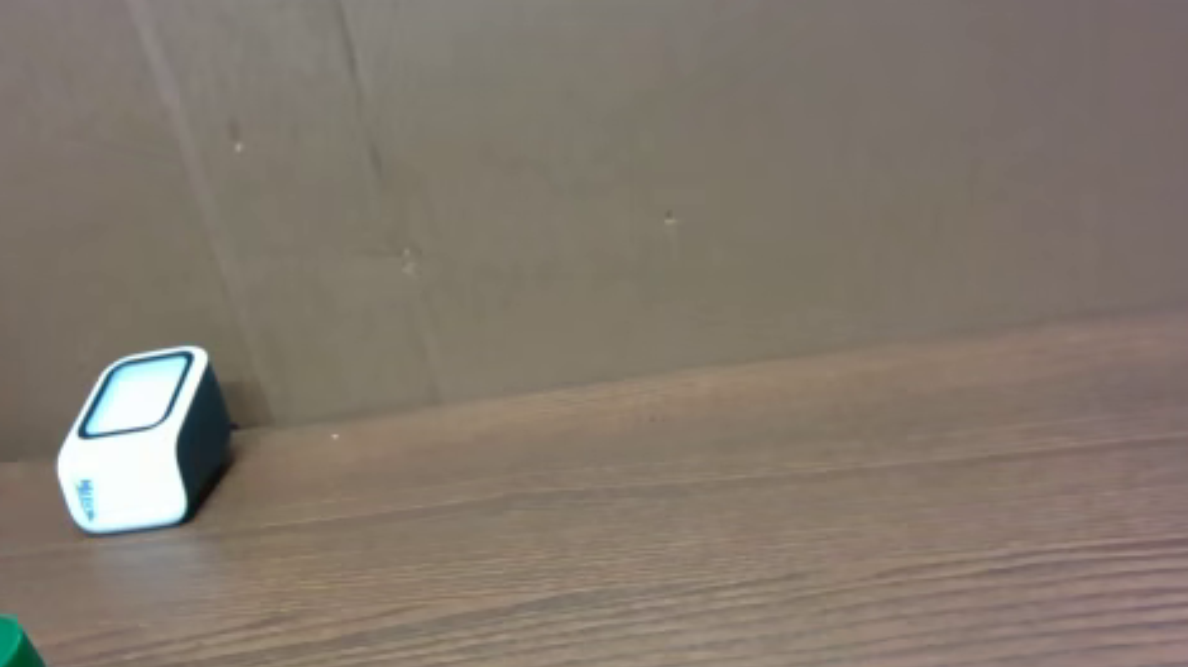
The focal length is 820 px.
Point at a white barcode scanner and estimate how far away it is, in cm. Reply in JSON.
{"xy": [145, 453], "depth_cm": 54.3}
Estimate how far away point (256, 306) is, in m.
0.649
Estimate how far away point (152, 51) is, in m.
0.571
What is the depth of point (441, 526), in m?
0.490
